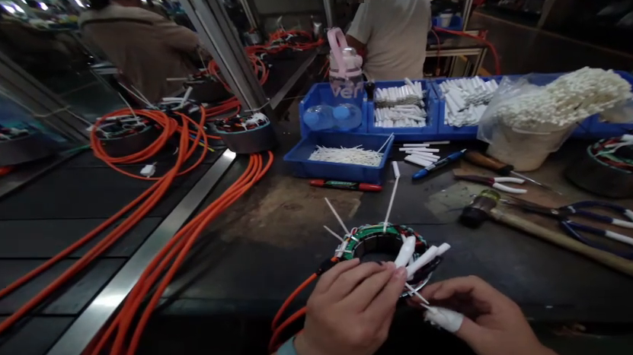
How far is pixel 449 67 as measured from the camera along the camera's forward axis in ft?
6.106

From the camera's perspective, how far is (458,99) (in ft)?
1.662

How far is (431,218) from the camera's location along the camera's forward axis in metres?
0.369

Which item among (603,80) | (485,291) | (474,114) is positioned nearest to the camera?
(485,291)

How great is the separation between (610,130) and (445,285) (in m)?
0.607

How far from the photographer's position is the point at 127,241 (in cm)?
48.3

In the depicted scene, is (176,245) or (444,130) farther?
(444,130)

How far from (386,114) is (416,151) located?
0.544 feet

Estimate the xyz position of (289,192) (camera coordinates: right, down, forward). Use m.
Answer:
(-0.051, 0.040, 0.492)

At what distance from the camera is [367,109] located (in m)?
0.544

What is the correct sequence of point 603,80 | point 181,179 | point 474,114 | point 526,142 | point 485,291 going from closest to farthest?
1. point 485,291
2. point 603,80
3. point 526,142
4. point 474,114
5. point 181,179

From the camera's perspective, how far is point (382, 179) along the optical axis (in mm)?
479

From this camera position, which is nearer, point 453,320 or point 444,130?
point 453,320

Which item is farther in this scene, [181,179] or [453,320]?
[181,179]

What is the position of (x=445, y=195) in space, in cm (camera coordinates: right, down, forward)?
(23.5, 4.3, 39.7)

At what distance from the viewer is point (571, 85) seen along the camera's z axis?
29.2 centimetres

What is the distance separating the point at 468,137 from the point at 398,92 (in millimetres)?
238

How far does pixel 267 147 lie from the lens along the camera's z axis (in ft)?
2.092

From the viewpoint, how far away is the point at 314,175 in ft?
1.647

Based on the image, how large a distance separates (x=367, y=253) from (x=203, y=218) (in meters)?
0.269

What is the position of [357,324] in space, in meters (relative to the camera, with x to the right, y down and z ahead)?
(0.032, 0.159, 0.178)

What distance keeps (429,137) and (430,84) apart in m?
0.201

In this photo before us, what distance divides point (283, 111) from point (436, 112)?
1.929 feet
